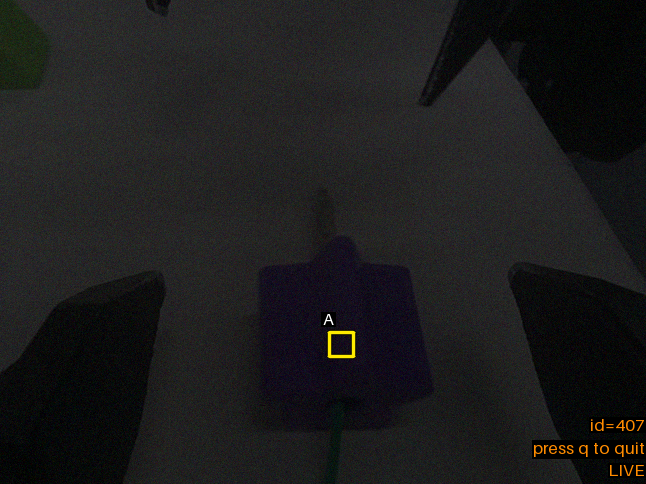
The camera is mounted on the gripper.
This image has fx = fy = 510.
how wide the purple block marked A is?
Something like 1.2 in.

